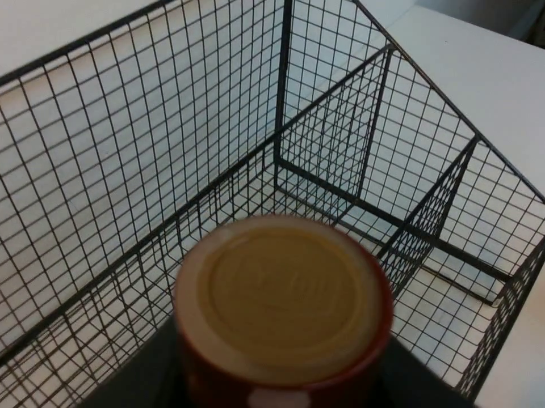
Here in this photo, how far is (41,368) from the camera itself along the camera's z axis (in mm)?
398

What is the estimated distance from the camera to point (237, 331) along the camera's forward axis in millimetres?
74

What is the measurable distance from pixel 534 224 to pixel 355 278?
0.527 m

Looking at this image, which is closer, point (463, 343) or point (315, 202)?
point (463, 343)

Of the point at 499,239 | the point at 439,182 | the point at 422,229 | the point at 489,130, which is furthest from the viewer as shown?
the point at 489,130

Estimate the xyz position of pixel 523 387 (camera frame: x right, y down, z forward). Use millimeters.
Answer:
(198, 146, 411)

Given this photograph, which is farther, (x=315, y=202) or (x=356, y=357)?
(x=315, y=202)

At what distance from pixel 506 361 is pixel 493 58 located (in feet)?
1.713

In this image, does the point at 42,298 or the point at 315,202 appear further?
the point at 315,202

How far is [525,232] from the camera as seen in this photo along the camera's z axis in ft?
1.744

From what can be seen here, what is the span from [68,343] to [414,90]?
539 millimetres

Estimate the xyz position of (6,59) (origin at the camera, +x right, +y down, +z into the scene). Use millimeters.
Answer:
(-162, -89, 312)

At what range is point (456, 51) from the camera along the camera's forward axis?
79.6 cm

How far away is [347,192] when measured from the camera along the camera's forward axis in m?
0.539

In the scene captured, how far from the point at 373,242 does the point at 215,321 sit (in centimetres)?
44.2

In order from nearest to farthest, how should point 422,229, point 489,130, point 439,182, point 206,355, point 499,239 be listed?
1. point 206,355
2. point 439,182
3. point 422,229
4. point 499,239
5. point 489,130

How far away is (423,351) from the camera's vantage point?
0.296 ft

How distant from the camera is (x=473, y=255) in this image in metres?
0.500

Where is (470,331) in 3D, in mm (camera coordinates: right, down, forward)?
(169, 110, 444)

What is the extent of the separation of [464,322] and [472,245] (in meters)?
0.094

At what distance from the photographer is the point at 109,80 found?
38.2 cm

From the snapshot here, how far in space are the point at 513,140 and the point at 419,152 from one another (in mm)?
125

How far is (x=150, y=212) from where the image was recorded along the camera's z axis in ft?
1.661
